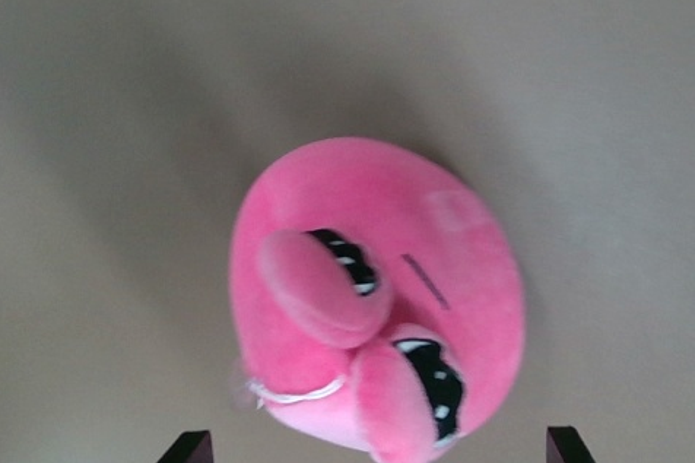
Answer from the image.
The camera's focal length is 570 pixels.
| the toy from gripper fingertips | 3.3 inches |
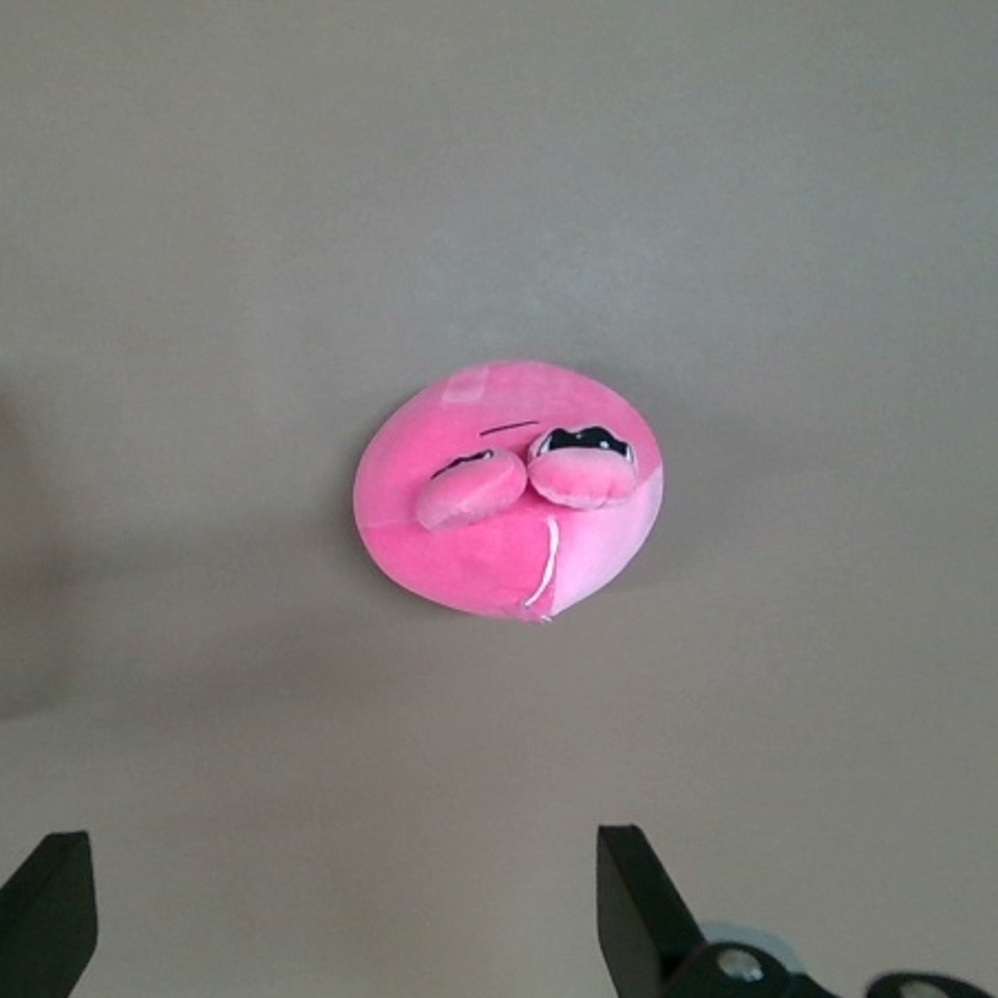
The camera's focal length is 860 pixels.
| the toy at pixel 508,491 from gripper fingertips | 11.3 inches |
